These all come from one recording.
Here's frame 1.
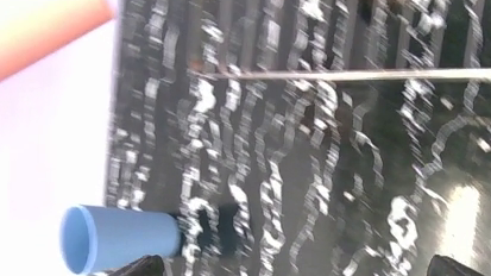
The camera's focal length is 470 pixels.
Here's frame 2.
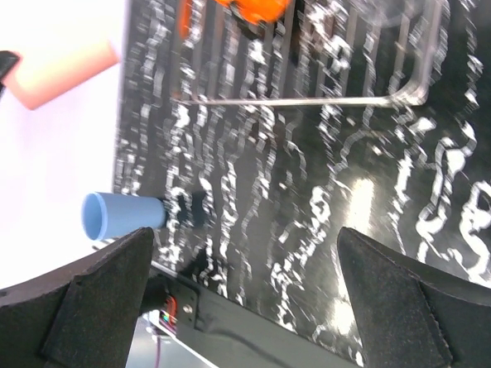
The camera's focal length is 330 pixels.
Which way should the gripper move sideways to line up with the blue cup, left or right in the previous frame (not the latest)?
left

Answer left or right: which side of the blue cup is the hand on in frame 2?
right

